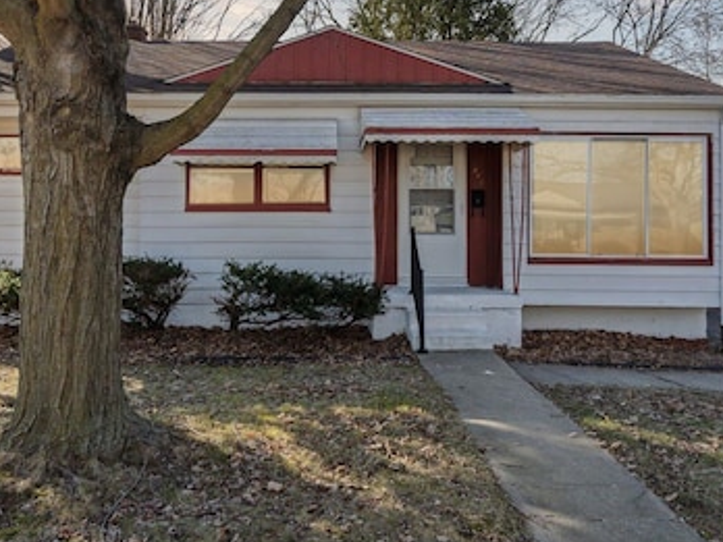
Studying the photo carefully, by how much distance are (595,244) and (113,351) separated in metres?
7.41

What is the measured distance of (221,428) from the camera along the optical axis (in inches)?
196

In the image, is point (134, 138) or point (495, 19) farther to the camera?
point (495, 19)

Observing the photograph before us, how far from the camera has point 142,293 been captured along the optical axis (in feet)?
27.6

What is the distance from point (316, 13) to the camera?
2200cm

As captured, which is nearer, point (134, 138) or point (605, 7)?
point (134, 138)

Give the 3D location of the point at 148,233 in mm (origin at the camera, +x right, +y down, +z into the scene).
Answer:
(-2925, -520, 9133)

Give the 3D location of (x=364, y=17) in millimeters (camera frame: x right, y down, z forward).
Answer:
(70, -8003, 21158)

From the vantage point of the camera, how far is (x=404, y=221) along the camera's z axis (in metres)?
9.61

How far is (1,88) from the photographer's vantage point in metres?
8.77

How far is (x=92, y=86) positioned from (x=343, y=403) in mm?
3295

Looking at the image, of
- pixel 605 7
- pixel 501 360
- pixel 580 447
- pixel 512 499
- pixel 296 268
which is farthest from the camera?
pixel 605 7

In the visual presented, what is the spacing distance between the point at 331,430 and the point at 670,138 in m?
7.03

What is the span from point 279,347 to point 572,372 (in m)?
3.37

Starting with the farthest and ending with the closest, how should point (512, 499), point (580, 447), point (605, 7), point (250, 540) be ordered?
1. point (605, 7)
2. point (580, 447)
3. point (512, 499)
4. point (250, 540)

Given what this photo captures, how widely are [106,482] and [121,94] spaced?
7.41 feet

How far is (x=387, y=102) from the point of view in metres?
9.41

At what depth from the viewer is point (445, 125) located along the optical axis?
867cm

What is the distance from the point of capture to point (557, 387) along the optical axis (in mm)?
6865

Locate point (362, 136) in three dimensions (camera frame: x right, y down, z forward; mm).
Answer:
(0, -1784, 8889)

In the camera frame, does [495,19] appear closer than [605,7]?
Yes

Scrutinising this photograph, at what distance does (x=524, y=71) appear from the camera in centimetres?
1050

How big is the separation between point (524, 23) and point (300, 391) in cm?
2107
